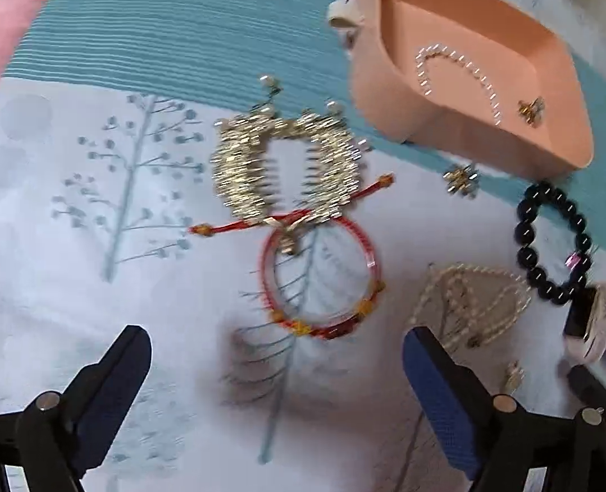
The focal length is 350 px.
**Question:** Give the depth of pixel (172, 318) relative to the camera. No need to be exact.
**Answer:** Approximately 16cm.

**Question:** Checking: how far is pixel (15, 205) from my camera right now? No need to be exact.
**Answer:** Approximately 15cm.

**Question:** Which is at less depth: pixel (183, 385) or pixel (360, 128)?
**Answer:** Pixel (183, 385).

